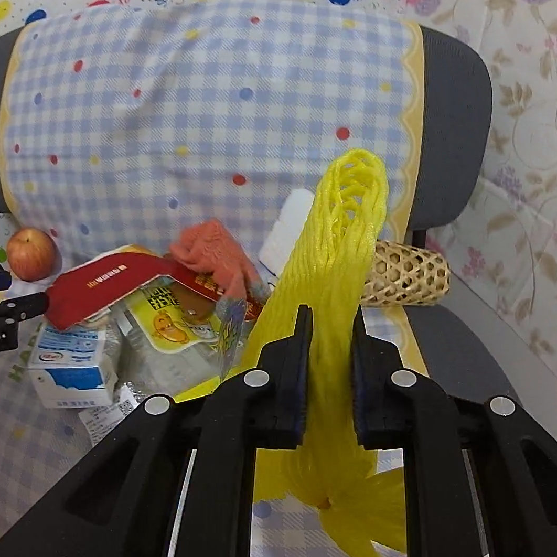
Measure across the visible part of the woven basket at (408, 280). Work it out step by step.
True size ≈ 7.2 cm
Opposite edges: (404, 306), (411, 246)
Size in pixels = √((411 − 404)² + (306 − 246)²) = 60 px
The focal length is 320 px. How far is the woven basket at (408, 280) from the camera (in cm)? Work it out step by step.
Depth = focal length × true size ÷ size in pixels = 320 × 7.2 ÷ 60 = 38.4 cm
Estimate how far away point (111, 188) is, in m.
0.31
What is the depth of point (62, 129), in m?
0.27
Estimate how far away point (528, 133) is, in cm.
39.5
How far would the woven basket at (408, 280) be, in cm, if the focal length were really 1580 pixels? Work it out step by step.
Depth = focal length × true size ÷ size in pixels = 1580 × 7.2 ÷ 60 = 189.6 cm
